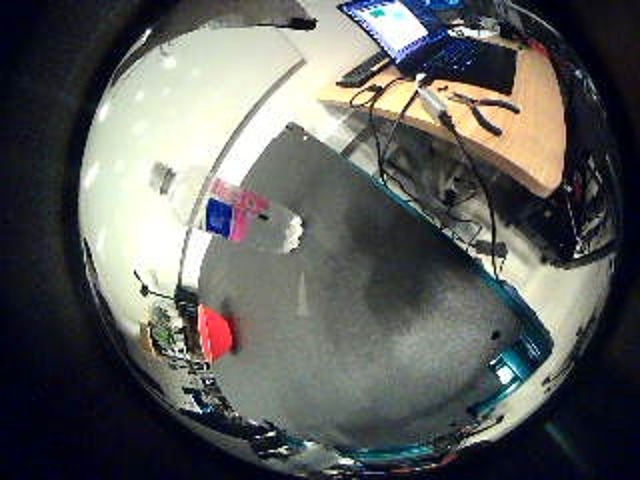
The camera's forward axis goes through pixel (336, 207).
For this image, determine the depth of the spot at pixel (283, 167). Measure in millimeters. 369 millimeters
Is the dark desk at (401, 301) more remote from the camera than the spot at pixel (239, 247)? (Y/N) N
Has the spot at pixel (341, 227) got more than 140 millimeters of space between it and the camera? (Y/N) Y
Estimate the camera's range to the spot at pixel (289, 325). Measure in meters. 0.173 meters
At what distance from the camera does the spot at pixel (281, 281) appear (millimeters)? 213 millimeters
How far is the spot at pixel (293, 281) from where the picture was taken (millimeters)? 200 millimeters
